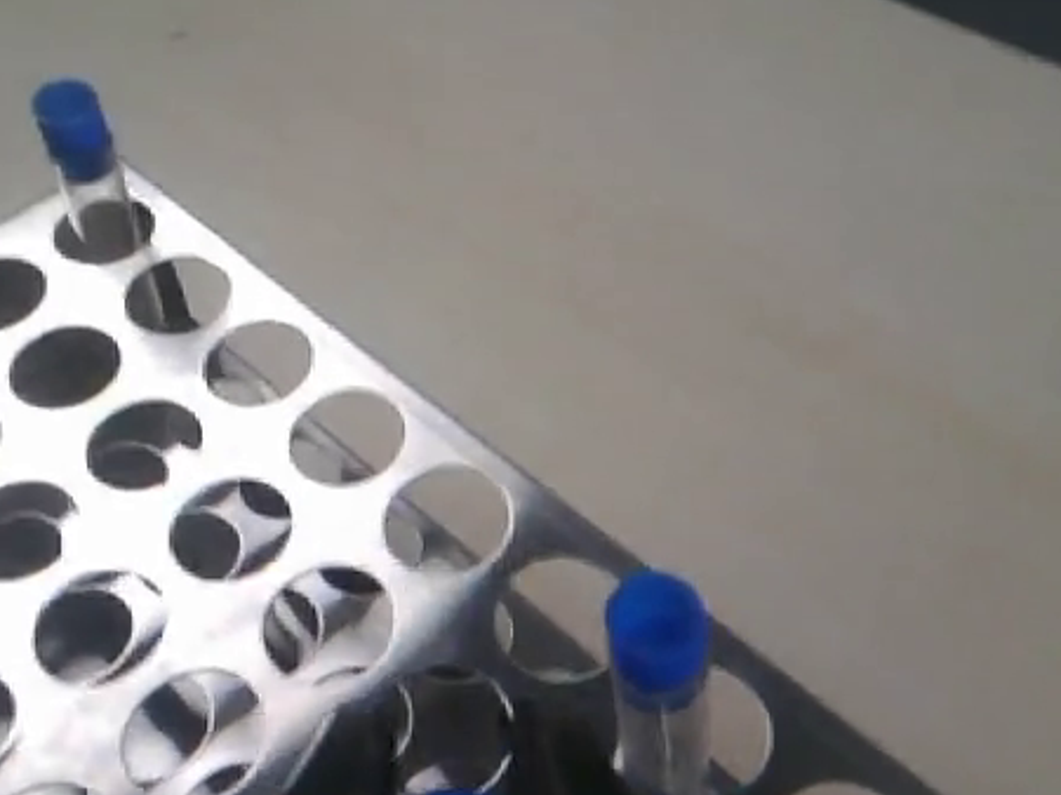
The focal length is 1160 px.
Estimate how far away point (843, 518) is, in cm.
29.8
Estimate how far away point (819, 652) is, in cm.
27.5
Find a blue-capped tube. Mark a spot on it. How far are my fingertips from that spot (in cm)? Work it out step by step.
Where the fingertips would meet: at (455, 783), depth ≈ 12.0 cm
Blue-capped tube: at (659, 629), depth ≈ 13.8 cm
Ahead = object depth - fingertip depth = 13.8 - 12.0 = 1.8 cm
Right of the fingertips ≈ 2.4 cm
Down from the fingertips ≈ -1.4 cm
Distance = sqrt(ahead^2 + right^2 + down^2) = sqrt(1.8^2 + 2.4^2 + (-1.4)^2) = 3.3 cm
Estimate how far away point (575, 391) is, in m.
0.331
